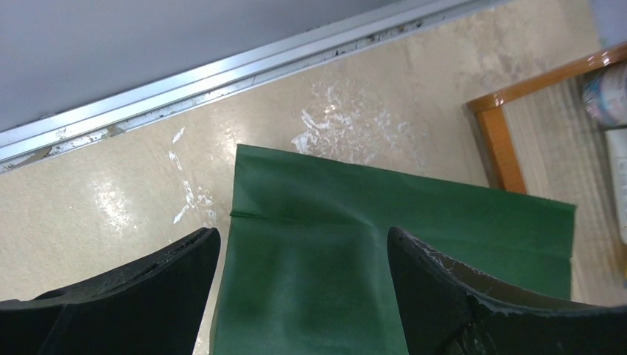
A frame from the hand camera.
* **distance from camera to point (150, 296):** 87mm
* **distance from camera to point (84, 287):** 78mm
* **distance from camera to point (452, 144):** 296mm
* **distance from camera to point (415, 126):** 289mm
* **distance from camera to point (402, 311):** 123mm
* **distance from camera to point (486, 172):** 301mm
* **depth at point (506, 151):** 281mm
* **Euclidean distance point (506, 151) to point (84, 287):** 308mm
